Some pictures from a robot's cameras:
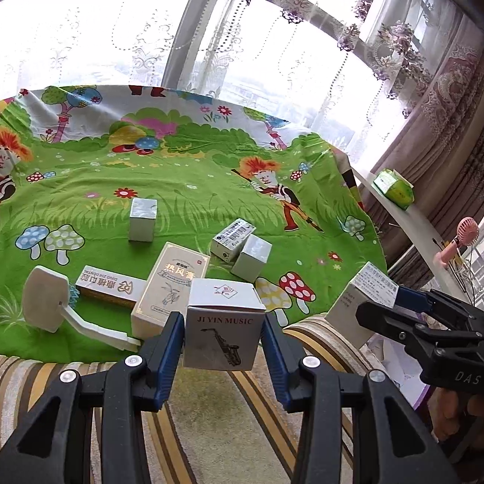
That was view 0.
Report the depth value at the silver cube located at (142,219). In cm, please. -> 27
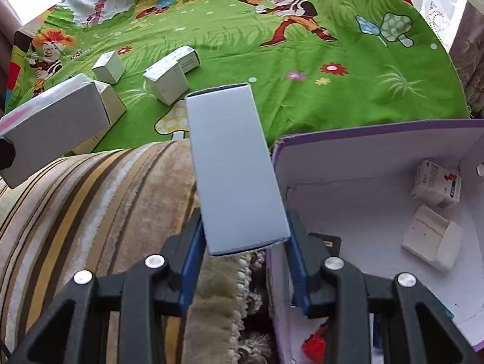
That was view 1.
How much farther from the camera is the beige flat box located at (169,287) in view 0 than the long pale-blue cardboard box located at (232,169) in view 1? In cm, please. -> 9
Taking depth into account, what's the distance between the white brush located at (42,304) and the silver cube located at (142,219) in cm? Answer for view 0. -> 15
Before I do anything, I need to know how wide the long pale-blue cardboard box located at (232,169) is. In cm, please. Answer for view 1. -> 4
